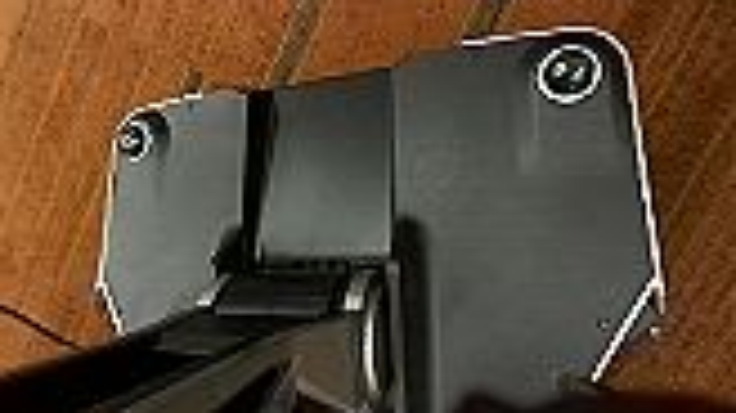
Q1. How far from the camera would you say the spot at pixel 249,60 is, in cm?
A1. 80.0 cm

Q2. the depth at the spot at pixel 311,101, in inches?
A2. 20.5 in

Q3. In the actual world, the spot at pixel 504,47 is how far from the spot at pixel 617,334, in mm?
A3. 290 mm

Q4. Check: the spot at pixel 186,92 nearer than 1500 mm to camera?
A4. yes

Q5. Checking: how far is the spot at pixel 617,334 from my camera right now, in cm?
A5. 35.2 cm

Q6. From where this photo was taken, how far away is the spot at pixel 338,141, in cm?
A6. 49.5 cm

